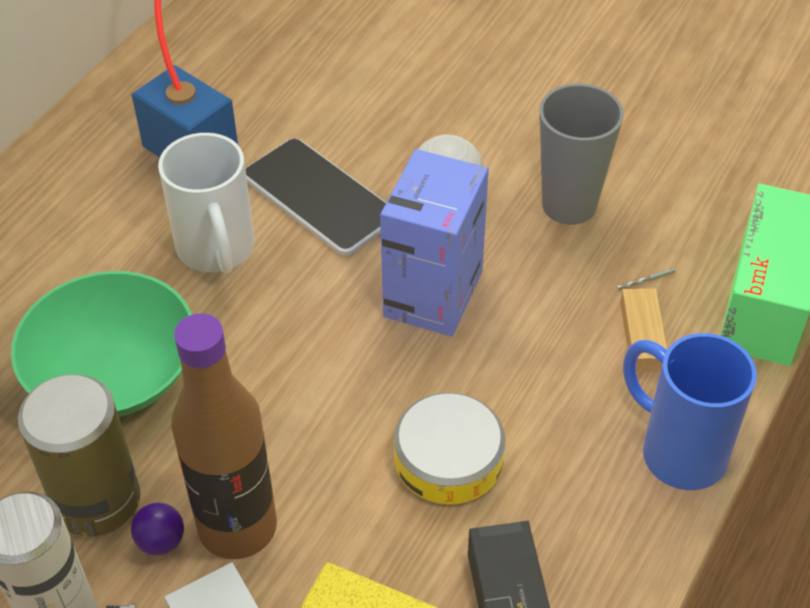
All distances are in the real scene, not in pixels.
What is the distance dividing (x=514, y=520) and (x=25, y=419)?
14.31 inches

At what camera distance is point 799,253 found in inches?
41.95

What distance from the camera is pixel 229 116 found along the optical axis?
120.7cm

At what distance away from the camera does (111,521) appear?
0.972m

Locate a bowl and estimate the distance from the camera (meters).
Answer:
[104, 336], 1.101 meters

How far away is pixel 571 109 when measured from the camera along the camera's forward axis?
115.4cm

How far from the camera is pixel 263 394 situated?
106.8cm

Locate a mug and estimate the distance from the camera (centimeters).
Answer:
(685, 423), 94.8 centimeters

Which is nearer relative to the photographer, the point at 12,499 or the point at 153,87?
the point at 12,499

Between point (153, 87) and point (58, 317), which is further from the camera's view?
point (153, 87)

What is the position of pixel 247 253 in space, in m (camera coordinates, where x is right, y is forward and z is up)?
(-0.138, 1.161, 0.044)

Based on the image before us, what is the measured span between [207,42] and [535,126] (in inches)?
13.90

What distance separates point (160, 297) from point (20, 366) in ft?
0.409

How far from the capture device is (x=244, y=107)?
1.290 metres

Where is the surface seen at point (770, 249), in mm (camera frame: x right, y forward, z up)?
(296, 1068, 44)

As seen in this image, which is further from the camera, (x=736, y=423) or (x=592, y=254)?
(x=592, y=254)

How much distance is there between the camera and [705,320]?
111.5 cm

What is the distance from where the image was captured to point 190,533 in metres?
0.986

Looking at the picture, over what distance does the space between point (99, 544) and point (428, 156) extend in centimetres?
39.5
